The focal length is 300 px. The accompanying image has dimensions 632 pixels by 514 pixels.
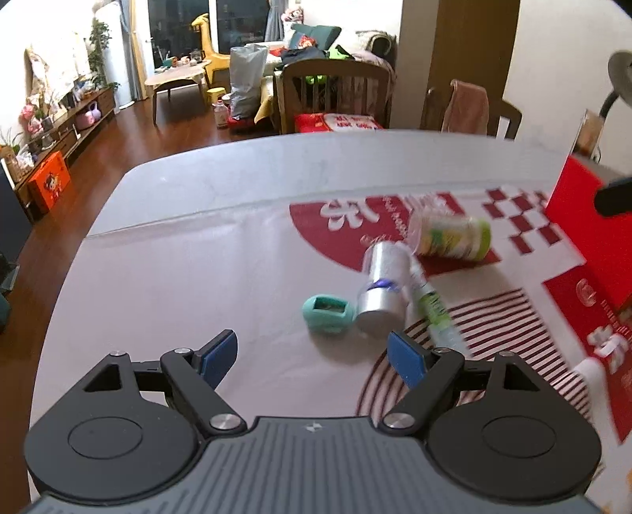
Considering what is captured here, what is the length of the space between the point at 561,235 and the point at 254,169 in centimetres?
43.9

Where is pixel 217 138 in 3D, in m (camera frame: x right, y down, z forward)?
(-0.760, -0.995, 2.115)

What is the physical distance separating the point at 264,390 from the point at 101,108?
392.7 cm

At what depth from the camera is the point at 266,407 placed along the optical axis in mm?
178

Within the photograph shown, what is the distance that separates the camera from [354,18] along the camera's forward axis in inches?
73.80

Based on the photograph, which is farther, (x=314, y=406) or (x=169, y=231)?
(x=169, y=231)

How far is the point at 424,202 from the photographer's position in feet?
1.11

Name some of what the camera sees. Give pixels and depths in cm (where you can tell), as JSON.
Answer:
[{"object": "green-capped jar", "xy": [452, 237], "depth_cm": 24.8}, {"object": "silver can", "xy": [381, 291], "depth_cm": 19.9}, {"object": "red box", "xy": [589, 233]}, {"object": "lamp", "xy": [620, 79]}, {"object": "white-green tube", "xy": [433, 308], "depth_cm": 21.5}]

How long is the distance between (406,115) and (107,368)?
2289mm

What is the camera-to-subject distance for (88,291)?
23.5cm

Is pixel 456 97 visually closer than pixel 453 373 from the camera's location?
No

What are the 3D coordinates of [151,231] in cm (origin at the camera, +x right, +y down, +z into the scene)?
(-18.1, -3.7, 29.5)

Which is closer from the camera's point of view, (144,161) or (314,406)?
(314,406)

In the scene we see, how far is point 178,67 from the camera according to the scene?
262.7 cm

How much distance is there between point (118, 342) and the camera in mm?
202

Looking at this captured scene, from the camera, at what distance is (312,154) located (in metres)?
0.41

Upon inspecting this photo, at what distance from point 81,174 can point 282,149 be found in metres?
2.49

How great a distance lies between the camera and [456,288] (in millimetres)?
249
